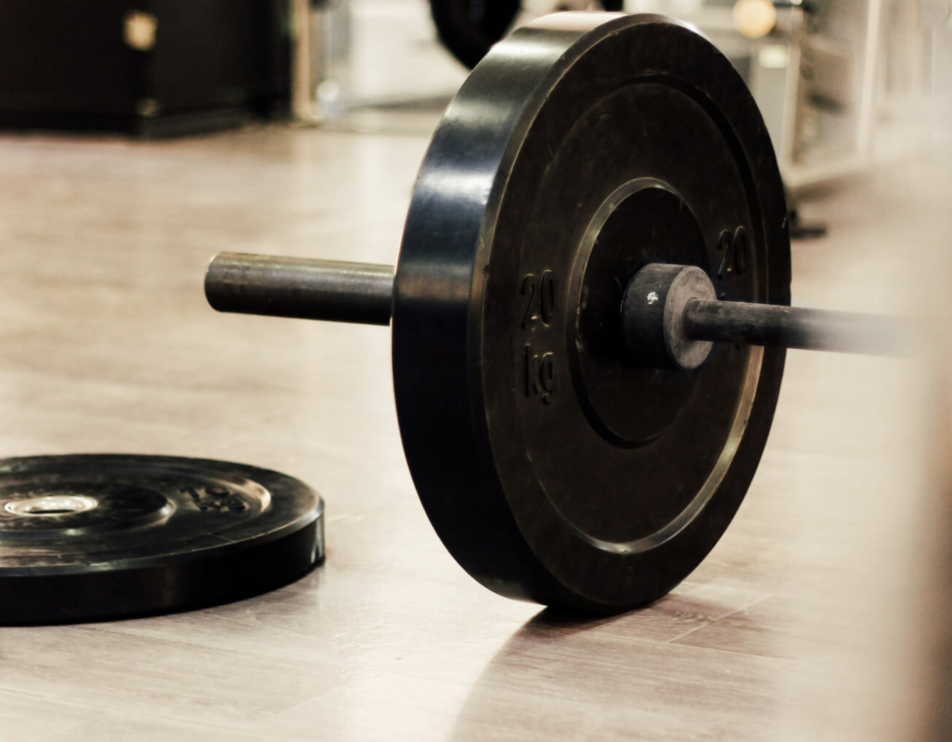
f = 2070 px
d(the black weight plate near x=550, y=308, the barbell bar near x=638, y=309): 0.09 m
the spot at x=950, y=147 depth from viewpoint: 0.81 m
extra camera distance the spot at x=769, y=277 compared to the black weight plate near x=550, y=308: 0.25 m
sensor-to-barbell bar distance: 1.59 m
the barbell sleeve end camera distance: 1.72 m
